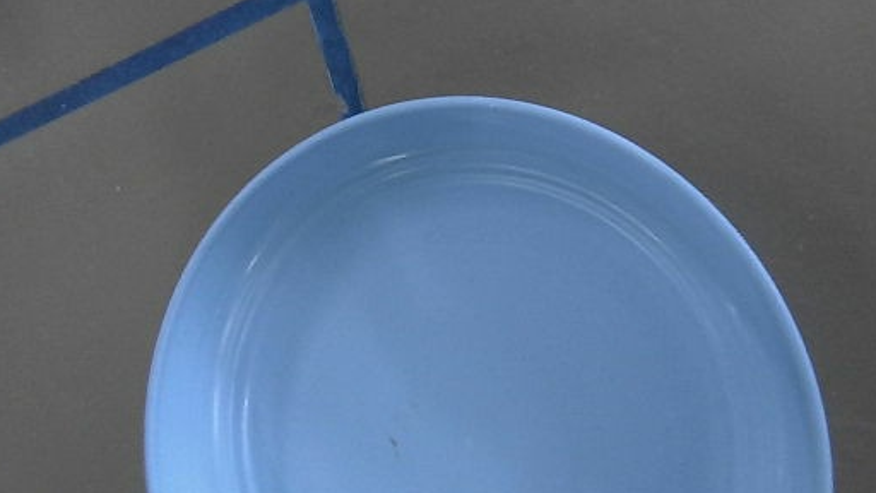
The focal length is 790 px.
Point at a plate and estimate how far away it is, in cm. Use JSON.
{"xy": [466, 394], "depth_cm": 24.1}
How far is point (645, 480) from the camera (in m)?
0.223
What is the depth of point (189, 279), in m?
0.246
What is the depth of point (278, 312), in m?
0.256
